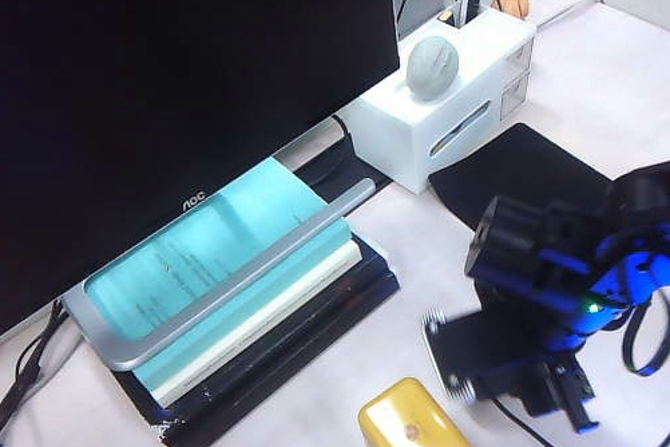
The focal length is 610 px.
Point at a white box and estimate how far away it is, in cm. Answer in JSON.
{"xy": [408, 137], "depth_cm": 70.3}
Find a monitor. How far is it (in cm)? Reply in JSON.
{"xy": [135, 58], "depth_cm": 44.3}
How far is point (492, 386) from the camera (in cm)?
49.1
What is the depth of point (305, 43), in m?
0.544
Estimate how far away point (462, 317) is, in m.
0.486
